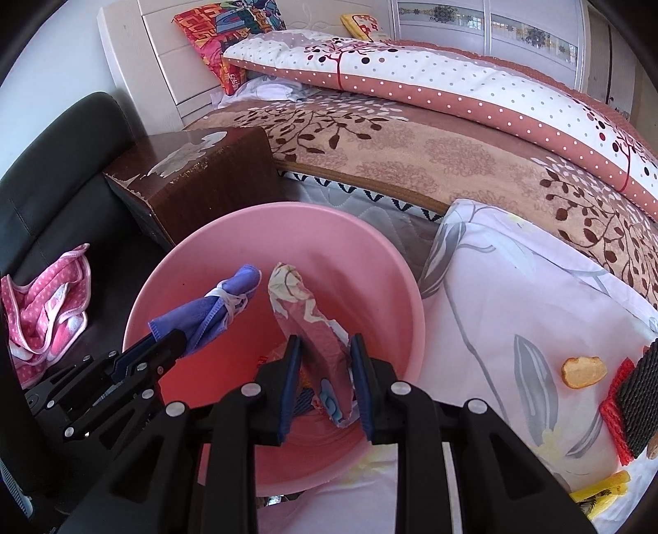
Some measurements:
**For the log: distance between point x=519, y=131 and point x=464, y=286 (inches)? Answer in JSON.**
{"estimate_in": 14.1}

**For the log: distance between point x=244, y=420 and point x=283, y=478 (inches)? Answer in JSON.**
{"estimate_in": 2.7}

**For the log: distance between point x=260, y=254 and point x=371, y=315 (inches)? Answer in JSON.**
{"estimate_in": 5.0}

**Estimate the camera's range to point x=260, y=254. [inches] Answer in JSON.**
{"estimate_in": 9.8}

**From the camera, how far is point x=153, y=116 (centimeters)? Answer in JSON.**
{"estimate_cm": 49.9}

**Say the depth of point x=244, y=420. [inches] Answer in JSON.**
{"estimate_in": 2.5}

